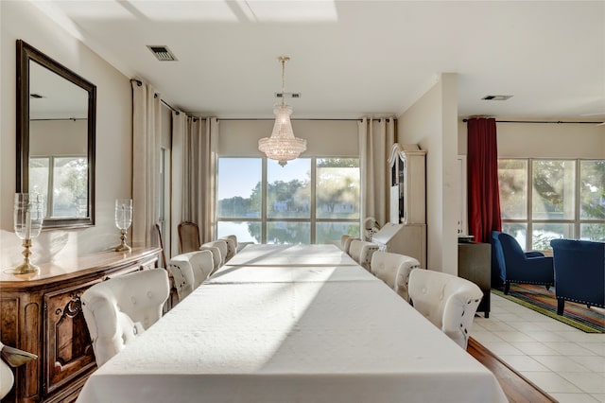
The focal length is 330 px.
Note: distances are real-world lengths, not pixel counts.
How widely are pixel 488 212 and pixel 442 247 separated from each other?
2.39m

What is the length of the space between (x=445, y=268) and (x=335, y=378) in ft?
11.3

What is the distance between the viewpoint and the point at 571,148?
19.8 ft

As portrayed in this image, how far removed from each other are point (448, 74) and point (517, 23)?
112 cm

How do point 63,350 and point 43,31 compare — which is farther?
point 43,31

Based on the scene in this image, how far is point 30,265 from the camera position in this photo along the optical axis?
6.83 feet

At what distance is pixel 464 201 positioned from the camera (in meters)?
5.80

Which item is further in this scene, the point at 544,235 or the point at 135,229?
the point at 544,235

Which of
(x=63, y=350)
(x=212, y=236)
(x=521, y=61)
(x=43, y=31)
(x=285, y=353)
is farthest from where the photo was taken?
(x=212, y=236)

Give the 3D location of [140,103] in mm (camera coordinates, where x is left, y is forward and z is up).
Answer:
(1974, 4055, 1191)

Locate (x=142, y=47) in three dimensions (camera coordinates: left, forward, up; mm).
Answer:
(1599, 3324, 1533)

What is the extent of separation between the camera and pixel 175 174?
551 centimetres

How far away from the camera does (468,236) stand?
4398 millimetres

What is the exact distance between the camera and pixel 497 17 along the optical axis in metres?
2.77

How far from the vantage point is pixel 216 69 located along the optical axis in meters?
3.86

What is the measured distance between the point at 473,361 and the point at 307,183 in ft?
17.3

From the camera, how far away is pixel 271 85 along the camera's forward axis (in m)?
4.37

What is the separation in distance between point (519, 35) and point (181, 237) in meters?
5.06

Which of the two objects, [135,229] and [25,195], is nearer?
[25,195]

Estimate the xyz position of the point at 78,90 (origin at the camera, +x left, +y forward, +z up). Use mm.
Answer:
(2048, 3051, 1017)

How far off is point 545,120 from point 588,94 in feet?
4.32

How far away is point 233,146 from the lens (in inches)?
237

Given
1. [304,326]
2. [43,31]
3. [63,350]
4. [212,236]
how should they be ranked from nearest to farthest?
[304,326] < [63,350] < [43,31] < [212,236]
